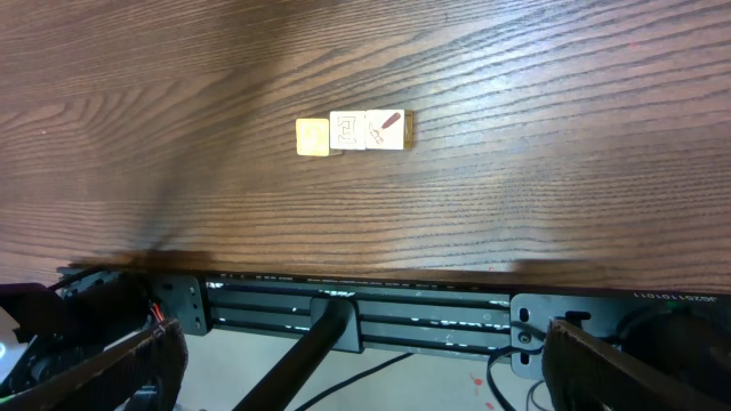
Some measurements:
Prompt: Is point 699,151 less than 100 mm away from where the picture was taken?
Options: Yes | No
Response: No

Prompt: How far back from the lens is point 444,341?
Options: 186 mm | 312 mm
Response: 312 mm

Prompt: In this picture, how far from the camera is point 615,174?
Options: 532 mm | 261 mm | 1084 mm
Response: 261 mm

Prompt: What distance separates point 444,341 from point 584,72?
Options: 232 mm | 136 mm
Response: 232 mm

Prompt: Of point 705,311 and point 218,123, which one is farther from the camera?
Options: point 705,311 | point 218,123
Response: point 218,123

